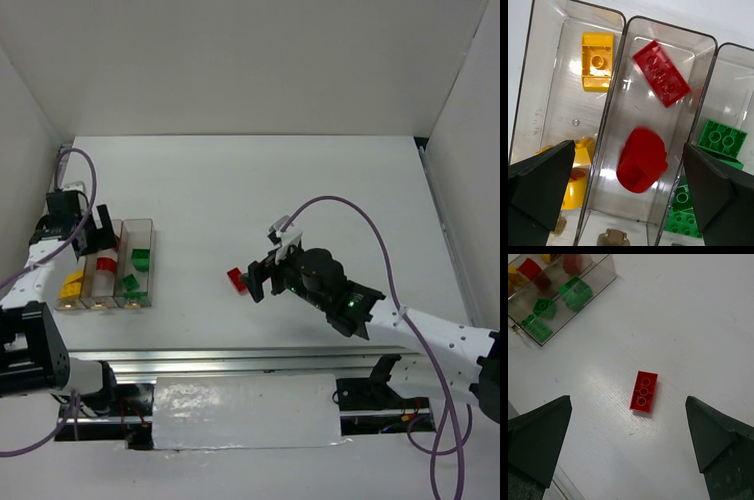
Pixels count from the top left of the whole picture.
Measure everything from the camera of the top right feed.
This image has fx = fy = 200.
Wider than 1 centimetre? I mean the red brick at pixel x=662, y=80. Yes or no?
Yes.
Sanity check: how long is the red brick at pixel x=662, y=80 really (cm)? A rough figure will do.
~6 centimetres.
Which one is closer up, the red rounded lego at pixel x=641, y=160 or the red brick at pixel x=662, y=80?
The red rounded lego.
